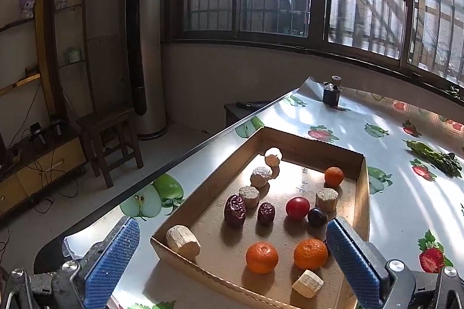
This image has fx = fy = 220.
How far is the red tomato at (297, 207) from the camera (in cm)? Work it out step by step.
Actual span ≈ 3.3 cm
Edge pixels: (291, 220), (303, 196)
Span in the image = √((303 − 291)² + (220 − 196)²) = 27 px
Depth = focal length × actual span ÷ span in the image = 220 × 3.3 ÷ 27 = 26.9 cm
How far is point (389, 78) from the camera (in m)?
1.014
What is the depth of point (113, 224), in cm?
23.0
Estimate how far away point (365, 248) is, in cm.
7.3
